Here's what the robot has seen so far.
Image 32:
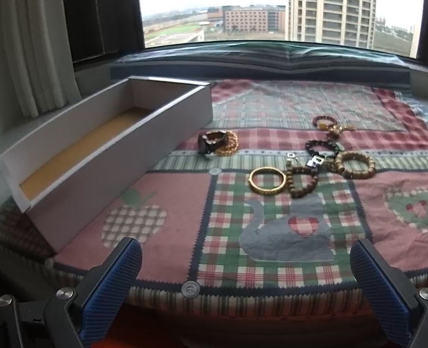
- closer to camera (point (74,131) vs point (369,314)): point (369,314)
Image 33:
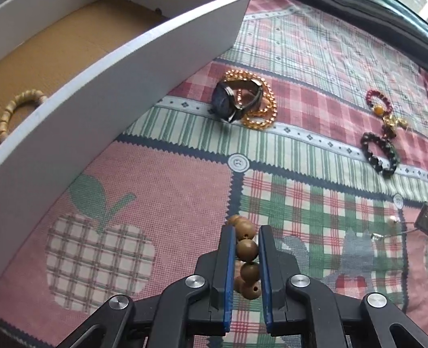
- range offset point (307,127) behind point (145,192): 73 mm
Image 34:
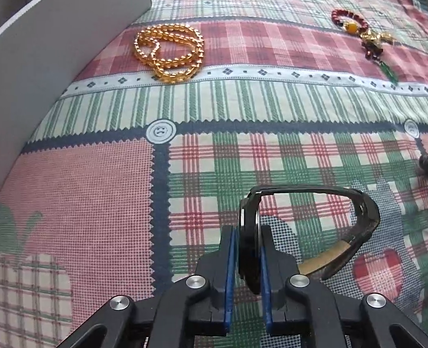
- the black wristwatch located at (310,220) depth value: 155 mm
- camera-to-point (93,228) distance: 150 mm
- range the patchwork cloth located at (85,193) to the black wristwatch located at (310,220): 158 mm
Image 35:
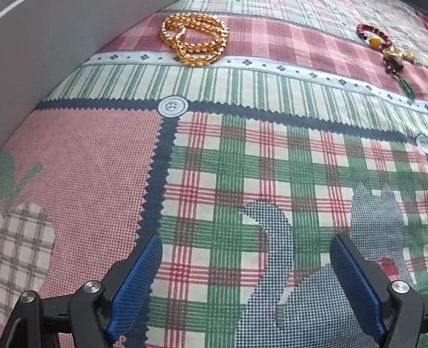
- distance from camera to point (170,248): 136 mm
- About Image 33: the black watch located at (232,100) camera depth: 263 mm
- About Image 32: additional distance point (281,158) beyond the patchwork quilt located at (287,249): 164 mm
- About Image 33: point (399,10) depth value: 442 mm
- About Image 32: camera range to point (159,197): 420 mm
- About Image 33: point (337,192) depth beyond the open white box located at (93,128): 66 mm
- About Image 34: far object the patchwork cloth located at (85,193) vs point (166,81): point (166,81)
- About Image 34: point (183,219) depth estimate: 154 mm
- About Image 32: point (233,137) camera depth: 547 mm
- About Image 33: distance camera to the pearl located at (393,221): 268 mm
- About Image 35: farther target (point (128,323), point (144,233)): point (144,233)
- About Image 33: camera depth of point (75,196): 221 mm
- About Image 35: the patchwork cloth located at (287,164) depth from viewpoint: 167 mm
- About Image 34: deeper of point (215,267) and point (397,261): point (397,261)
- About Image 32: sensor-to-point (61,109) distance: 888 mm
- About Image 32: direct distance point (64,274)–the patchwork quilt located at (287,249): 330 mm
